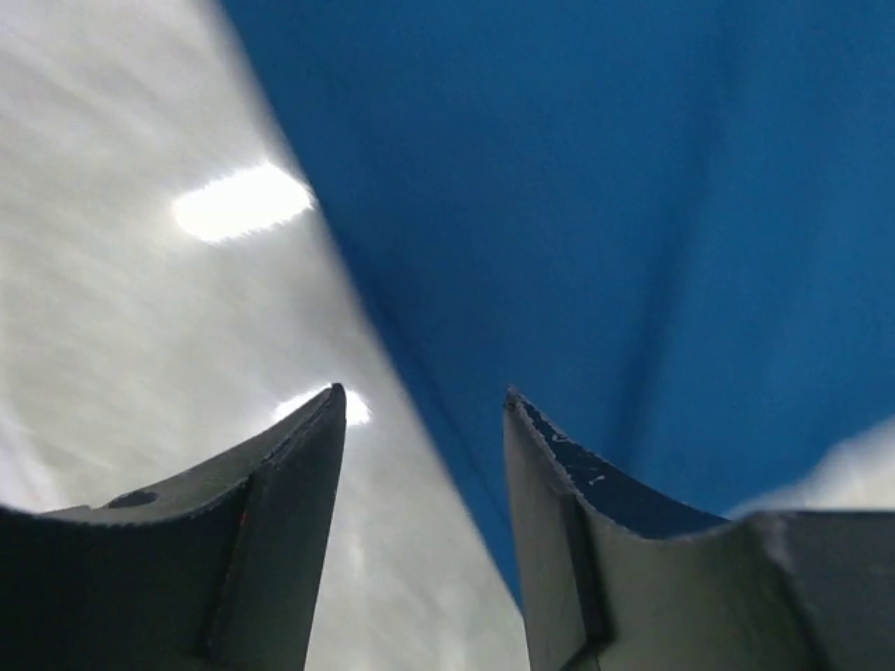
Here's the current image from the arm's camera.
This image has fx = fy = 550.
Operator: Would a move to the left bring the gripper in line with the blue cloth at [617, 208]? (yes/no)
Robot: No.
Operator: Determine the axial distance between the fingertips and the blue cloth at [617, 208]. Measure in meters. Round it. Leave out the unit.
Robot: 0.14
